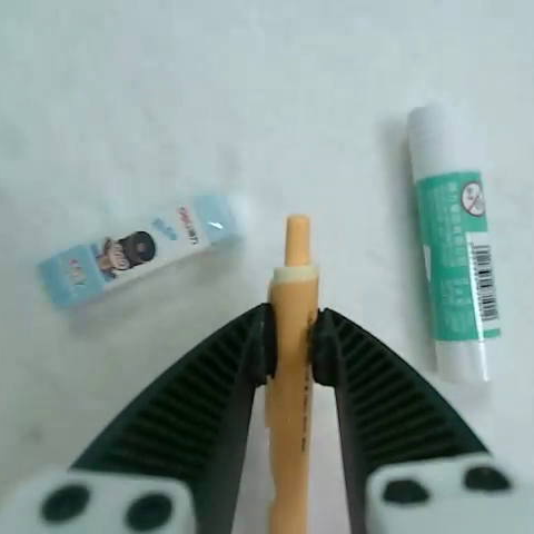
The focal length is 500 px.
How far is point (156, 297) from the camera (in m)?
0.170
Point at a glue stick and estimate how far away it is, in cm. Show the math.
Position in the image: (445, 166)
Edges: (439, 105), (472, 382)
Size in the image = √((472 − 439)² + (382 − 105)²) = 279 px
Real size ≈ 9.0 cm
Depth = focal length × real size ÷ size in the image = 500 × 9.0 ÷ 279 = 16.1 cm
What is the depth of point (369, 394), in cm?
10.3
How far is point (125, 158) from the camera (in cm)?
17.2
